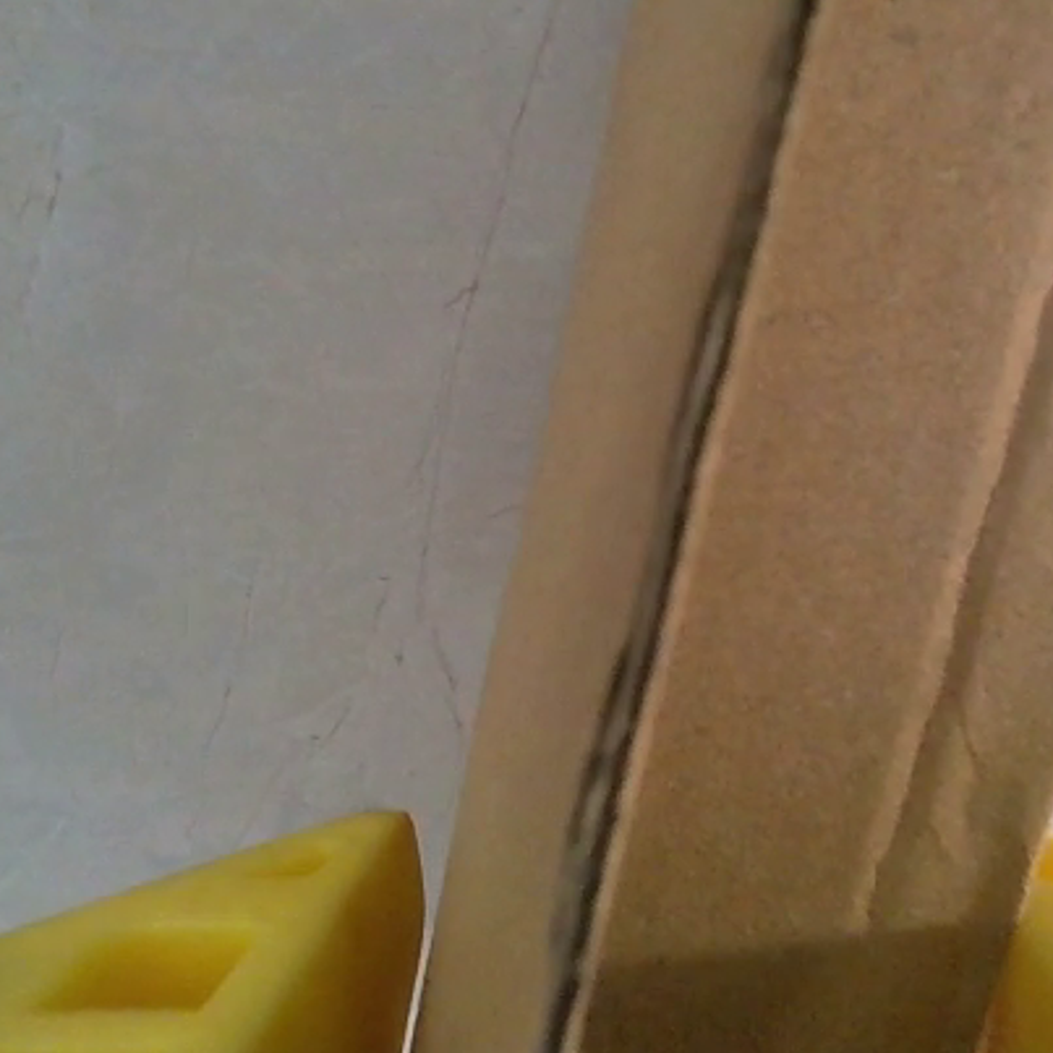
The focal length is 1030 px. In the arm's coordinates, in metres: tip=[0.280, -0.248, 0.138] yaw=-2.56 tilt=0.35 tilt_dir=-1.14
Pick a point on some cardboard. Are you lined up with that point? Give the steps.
Cardboard: pixel (939, 113)
Going straight down, the gripper lands at: (667, 869)
Offset right in the picture ≈ 0.013 m
Offset up in the picture ≈ 0.058 m
Picture right, in the arm's axes = (cos(yaw), sin(yaw)) = (cos(-2.56), sin(-2.56)) = (-0.836, -0.549)
Picture up, in the arm's axes = (-sin(yaw), cos(yaw)) = (0.549, -0.836)
Move = offset right × picture right + offset up × picture up = 0.013 × (-0.836, -0.549) + 0.058 × (0.549, -0.836) = (0.021, -0.056) m
Target = tip + move = (0.280, -0.248) + (0.021, -0.056) = (0.301, -0.304) m
Length of the move = √(0.021² + (-0.056)²) = 0.060 m
Lined up (within 0.02 m)? 0.060 ≥ 0.02, so no
